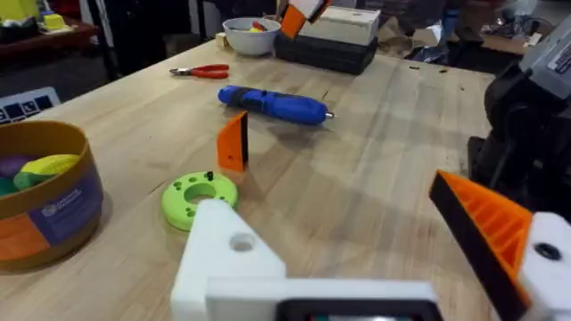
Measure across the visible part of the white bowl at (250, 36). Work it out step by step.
Real size ≈ 12.3 cm
Opposite edges: (226, 37), (275, 37)
Apparent size = 275 − 226 = 49 px
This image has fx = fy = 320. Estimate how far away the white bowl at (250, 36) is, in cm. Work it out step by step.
Depth = focal length × real size / apparent size = 320 × 12.3 / 49 = 80.3 cm
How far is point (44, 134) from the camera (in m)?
0.363
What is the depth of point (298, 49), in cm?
80.7
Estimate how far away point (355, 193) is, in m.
0.432
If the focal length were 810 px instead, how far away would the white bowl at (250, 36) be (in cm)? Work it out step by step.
Depth = focal length × real size / apparent size = 810 × 12.3 / 49 = 203.3 cm
